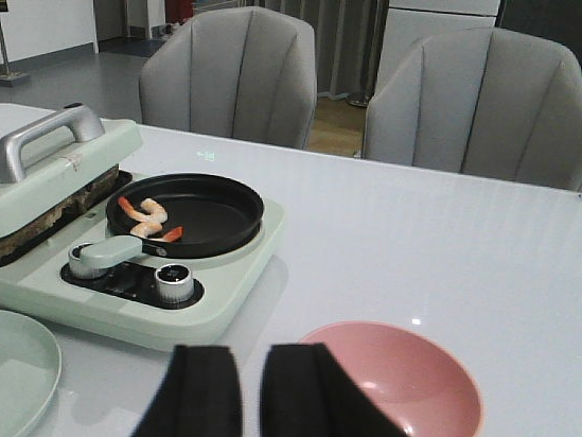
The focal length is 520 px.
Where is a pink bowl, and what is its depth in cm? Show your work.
Position in the image: (402, 387)
Edge pixels: (345, 321), (475, 434)
Size in pixels = sqrt((475 - 345)^2 + (434 - 321)^2) = 172 px
Real size ≈ 12.4 cm
Distance = focal length * real size / size in pixels = 520 * 12.4 / 172 = 37.5 cm
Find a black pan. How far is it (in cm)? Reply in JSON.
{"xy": [191, 212], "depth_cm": 58.5}
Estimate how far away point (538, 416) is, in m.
0.417
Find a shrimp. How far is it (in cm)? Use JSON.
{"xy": [148, 215], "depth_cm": 55.0}
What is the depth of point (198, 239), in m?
0.532
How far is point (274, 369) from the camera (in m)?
0.098
